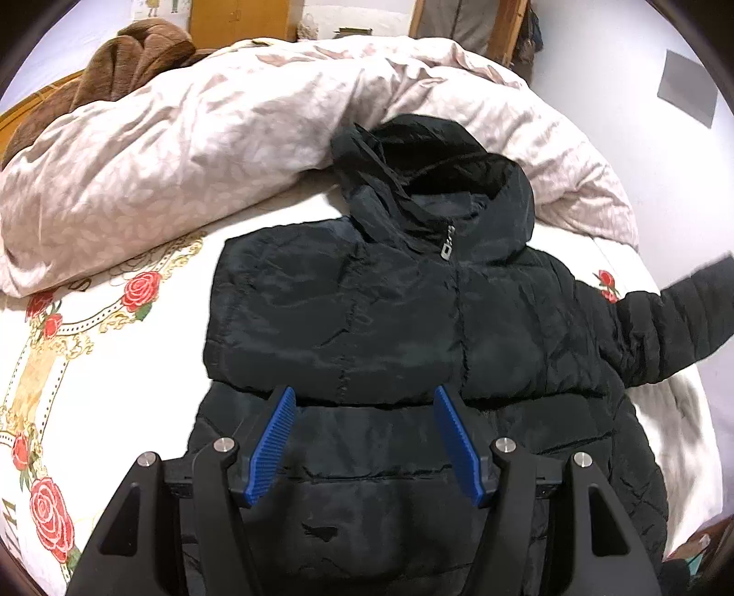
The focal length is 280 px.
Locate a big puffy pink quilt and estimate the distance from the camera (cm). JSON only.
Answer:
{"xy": [206, 132], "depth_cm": 24.9}

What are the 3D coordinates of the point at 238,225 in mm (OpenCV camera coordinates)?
(-172, -124, 351)

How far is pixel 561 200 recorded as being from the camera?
17.98 inches

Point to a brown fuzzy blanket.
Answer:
[129, 64]

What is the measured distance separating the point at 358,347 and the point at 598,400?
272 millimetres

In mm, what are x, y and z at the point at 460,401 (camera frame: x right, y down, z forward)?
(37, 32, 98)

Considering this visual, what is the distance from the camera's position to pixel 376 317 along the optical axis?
8.87 inches

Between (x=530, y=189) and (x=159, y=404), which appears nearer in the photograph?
(x=159, y=404)

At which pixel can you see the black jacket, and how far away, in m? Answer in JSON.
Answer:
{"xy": [390, 321], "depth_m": 0.224}

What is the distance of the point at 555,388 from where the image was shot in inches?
8.47

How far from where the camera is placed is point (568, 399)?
21.8 centimetres

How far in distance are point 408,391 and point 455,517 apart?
0.333ft

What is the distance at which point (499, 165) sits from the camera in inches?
13.77

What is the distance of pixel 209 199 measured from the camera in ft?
0.997

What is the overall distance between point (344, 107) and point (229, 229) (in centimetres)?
24.4

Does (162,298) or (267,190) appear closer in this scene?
(162,298)

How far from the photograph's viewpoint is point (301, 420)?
0.183m

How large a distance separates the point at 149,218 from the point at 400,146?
36.8 cm

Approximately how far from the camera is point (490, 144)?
38.4cm

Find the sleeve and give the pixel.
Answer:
(679, 316)

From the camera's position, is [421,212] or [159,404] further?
[421,212]

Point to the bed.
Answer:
[115, 357]
